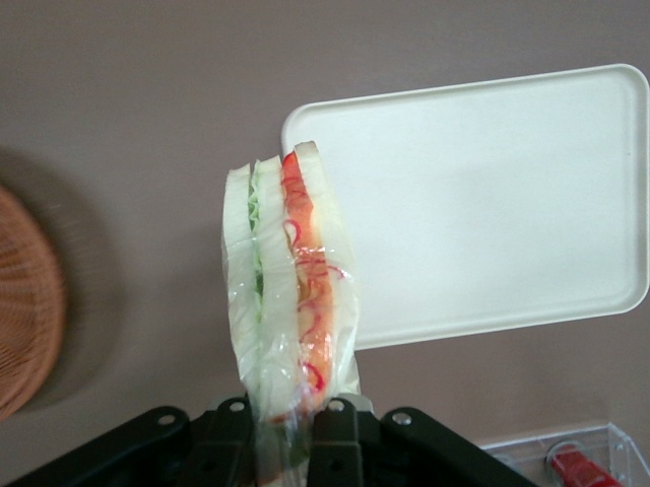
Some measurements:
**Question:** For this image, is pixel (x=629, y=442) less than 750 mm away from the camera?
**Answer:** yep

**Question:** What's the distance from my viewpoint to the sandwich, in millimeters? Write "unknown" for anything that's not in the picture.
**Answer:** 142

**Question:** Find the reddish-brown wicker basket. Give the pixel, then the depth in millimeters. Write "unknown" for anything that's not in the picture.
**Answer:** (x=25, y=303), 411 mm

